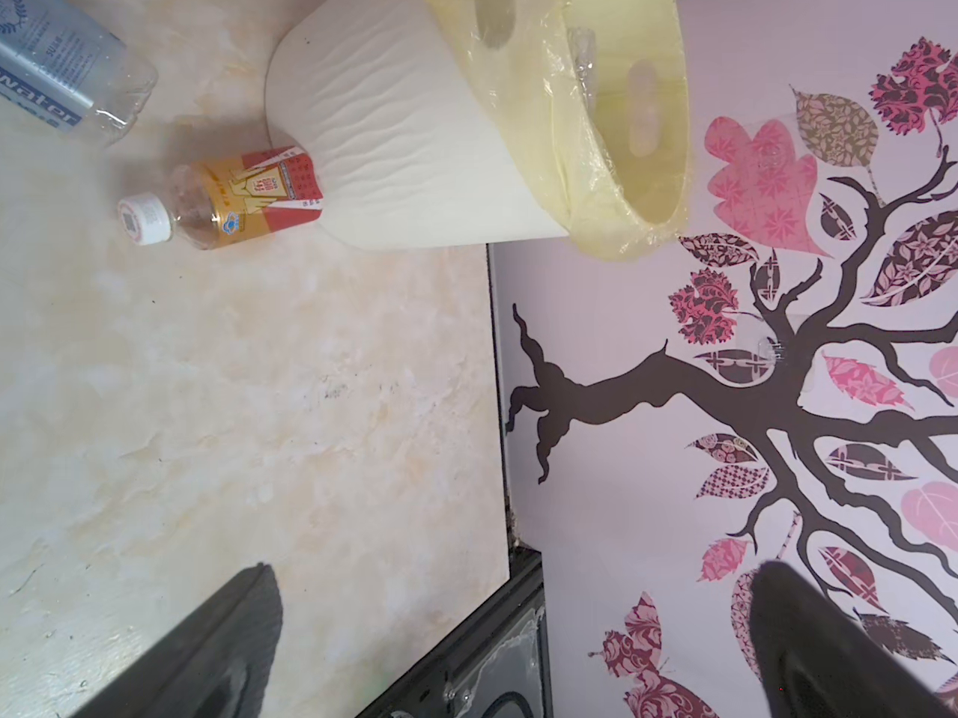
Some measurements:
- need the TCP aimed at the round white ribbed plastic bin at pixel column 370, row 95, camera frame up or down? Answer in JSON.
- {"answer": "up"}
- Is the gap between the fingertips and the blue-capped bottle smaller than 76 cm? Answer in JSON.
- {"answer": true}
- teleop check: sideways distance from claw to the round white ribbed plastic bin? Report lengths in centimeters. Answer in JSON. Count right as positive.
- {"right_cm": -9}
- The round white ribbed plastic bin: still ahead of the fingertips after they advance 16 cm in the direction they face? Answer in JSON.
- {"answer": true}
